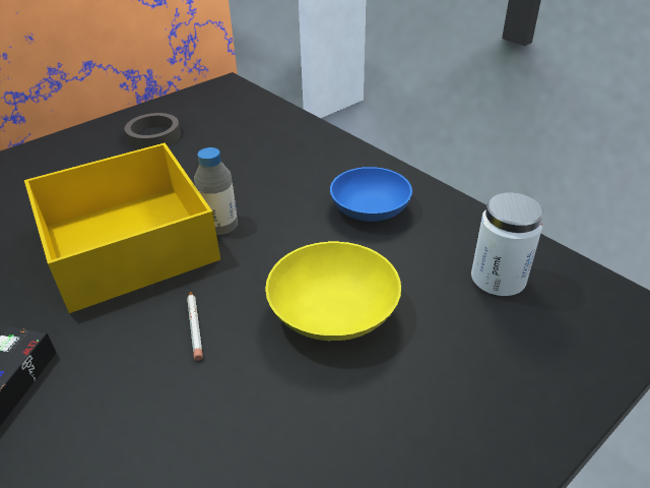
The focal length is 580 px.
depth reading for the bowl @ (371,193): 36in.
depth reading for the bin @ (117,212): 35in.
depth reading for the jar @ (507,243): 27in.
